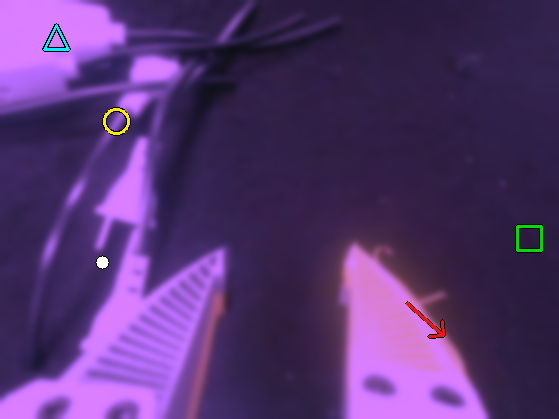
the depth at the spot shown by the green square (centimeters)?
21.0
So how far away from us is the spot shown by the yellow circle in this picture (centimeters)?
17.7
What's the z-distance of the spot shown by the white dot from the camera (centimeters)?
17.1
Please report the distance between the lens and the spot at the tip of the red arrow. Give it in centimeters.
18.2
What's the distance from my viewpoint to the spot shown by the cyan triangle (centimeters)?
18.3
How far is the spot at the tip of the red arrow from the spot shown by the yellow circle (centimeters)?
17.6
